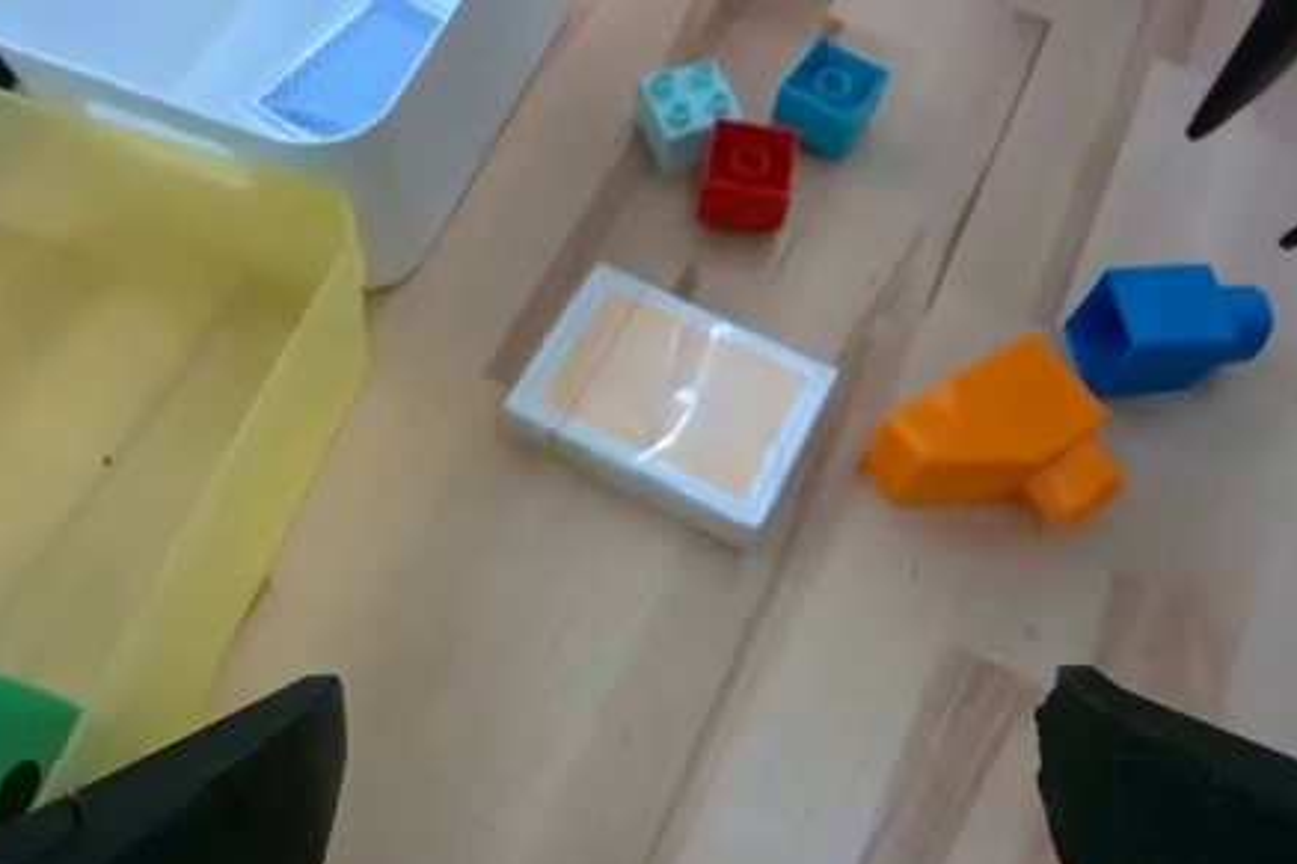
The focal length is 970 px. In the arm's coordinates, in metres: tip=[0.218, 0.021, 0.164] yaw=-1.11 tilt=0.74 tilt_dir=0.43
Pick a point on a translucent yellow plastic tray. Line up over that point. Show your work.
Translucent yellow plastic tray: at (7, 331)
Spot straight below the gripper: (615, 847)
Offset right in the picture ~ -0.212 m
Offset up in the picture ~ 0.171 m
Picture right, in the arm's axes = (cos(yaw), sin(yaw)) = (cos(-1.11), sin(-1.11)) = (0.445, -0.896)
Picture up, in the arm's axes = (-sin(yaw), cos(yaw)) = (0.896, 0.445)
Move = offset right * picture right + offset up * picture up = -0.212 * (0.445, -0.896) + 0.171 * (0.896, 0.445) = (0.059, 0.266) m
New position = tip + move = (0.218, 0.021) + (0.059, 0.266) = (0.277, 0.287) m
Length of the move = sqrt(0.059**2 + 0.266**2) = 0.272 m
Already lined up (within 0.02 m)? 0.272 >= 0.02, so no
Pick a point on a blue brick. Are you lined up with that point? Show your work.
Blue brick: at (1167, 325)
Spot straight below the gripper: (615, 847)
Offset right in the picture ~ 0.180 m
Offset up in the picture ~ 0.161 m
Picture right, in the arm's axes = (cos(yaw), sin(yaw)) = (cos(-1.11), sin(-1.11)) = (0.445, -0.896)
Picture up, in the arm's axes = (-sin(yaw), cos(yaw)) = (0.896, 0.445)
Move = offset right * picture right + offset up * picture up = 0.180 * (0.445, -0.896) + 0.161 * (0.896, 0.445) = (0.224, -0.090) m
New position = tip + move = (0.218, 0.021) + (0.224, -0.090) = (0.442, -0.069) m
Length of the move = sqrt(0.224**2 + (-0.090)**2) = 0.241 m
Lined up (within 0.02 m)? 0.241 >= 0.02, so no
